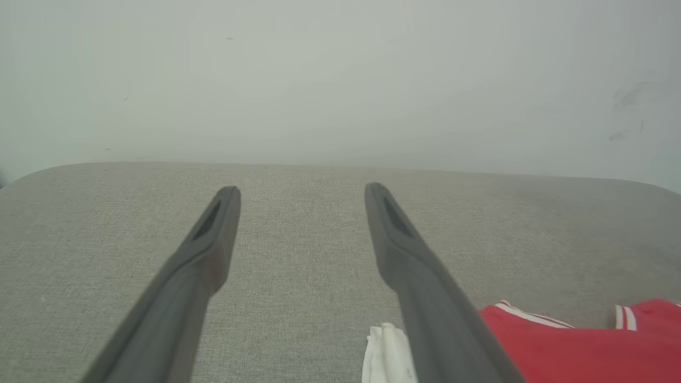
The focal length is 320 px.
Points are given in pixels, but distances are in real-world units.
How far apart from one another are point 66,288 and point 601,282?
505 millimetres

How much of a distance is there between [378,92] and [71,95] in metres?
0.596

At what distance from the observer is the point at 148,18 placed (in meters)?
0.497

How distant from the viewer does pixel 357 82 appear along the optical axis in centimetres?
60.2

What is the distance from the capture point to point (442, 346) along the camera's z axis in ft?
0.205

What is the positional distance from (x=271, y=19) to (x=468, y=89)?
1.324ft

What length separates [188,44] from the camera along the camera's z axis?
52.8 centimetres

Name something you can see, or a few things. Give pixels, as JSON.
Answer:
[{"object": "garment", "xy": [603, 360]}]

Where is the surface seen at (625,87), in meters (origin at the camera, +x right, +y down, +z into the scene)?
(0.608, -0.222, 0.676)

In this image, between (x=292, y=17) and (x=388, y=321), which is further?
(x=292, y=17)

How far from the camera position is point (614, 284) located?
33.2 centimetres

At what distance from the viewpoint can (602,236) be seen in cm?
40.1

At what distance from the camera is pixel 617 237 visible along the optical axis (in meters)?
0.404

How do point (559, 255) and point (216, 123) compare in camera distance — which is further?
point (216, 123)

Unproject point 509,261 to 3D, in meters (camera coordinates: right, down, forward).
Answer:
(0.174, 0.072, 0.342)

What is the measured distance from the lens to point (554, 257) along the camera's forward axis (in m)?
0.354

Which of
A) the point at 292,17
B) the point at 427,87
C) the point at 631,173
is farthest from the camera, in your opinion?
the point at 631,173

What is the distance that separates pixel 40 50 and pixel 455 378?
0.770m
